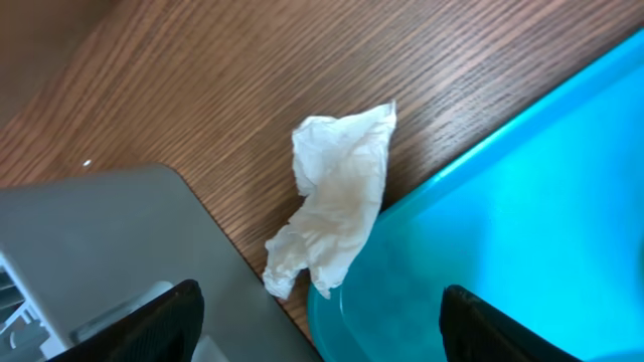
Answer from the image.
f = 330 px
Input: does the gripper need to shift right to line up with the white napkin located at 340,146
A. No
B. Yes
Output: B.
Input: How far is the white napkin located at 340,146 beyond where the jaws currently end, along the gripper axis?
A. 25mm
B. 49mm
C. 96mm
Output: C.
